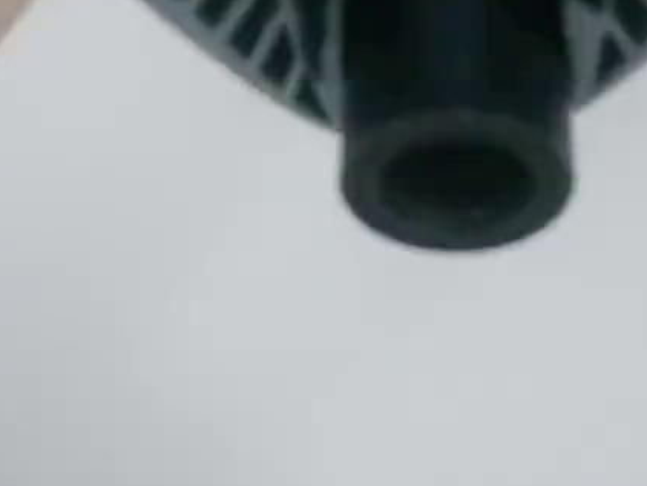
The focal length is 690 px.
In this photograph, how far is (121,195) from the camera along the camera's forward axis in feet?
0.81

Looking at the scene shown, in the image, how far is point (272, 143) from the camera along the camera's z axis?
24.6cm

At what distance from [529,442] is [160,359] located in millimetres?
143

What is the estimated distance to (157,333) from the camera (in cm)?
25.4

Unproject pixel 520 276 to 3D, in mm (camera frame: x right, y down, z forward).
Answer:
(74, 13, 258)

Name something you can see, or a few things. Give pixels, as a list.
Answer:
- black sleeve (456, 175)

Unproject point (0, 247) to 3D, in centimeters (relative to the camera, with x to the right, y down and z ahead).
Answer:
(-10.9, 0.1, 24.7)

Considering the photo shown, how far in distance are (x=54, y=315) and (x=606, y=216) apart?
20.2 cm

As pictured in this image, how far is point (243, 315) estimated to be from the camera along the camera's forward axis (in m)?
0.26

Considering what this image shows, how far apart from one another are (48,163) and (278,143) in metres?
0.08

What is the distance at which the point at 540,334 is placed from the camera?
0.26 metres

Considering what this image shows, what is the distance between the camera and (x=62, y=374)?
0.836 feet

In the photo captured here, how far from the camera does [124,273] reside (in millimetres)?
251

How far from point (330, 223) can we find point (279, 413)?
0.07 m

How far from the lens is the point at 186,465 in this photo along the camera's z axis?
0.861 feet
